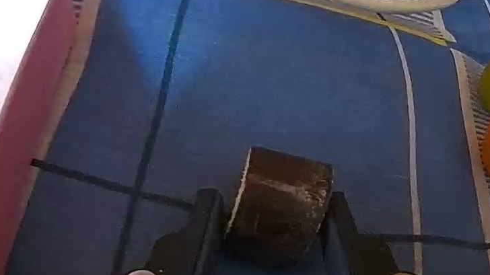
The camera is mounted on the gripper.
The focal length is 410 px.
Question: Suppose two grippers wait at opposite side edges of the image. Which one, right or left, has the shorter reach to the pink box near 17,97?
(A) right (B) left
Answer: B

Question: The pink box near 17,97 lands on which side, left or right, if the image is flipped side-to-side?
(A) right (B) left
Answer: A

